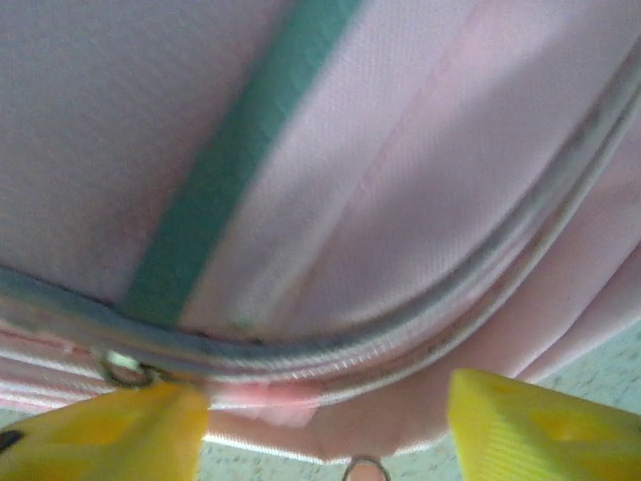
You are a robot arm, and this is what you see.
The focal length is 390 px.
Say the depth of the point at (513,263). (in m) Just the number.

0.095

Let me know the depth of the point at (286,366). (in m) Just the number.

0.084

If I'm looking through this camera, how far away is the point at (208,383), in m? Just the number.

0.083

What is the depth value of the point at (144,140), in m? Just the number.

0.066

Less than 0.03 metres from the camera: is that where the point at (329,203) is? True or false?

false

